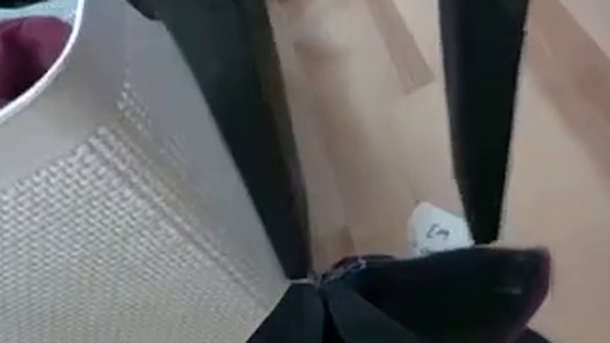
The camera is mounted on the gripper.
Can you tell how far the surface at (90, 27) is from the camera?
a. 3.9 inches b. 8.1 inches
b. 8.1 inches
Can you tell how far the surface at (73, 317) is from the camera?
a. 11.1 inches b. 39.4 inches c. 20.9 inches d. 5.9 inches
a. 11.1 inches
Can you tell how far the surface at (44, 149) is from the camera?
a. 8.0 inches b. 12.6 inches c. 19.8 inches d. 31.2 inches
a. 8.0 inches
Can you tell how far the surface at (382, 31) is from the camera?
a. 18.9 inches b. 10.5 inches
a. 18.9 inches
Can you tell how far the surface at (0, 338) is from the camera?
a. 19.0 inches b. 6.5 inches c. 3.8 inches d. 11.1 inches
d. 11.1 inches
